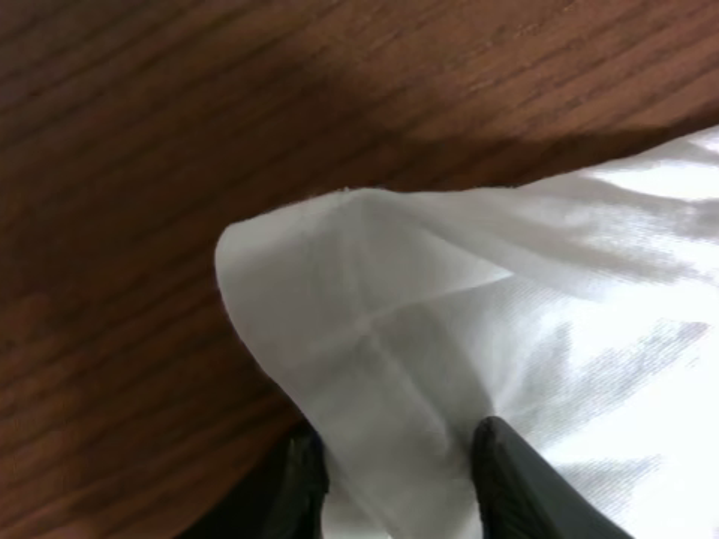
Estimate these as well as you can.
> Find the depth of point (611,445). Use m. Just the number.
0.090
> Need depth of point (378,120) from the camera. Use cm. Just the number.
9.8
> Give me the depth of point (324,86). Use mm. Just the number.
98
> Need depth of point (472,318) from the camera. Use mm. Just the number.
88
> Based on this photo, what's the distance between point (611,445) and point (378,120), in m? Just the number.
0.079
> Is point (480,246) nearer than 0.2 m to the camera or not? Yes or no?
yes
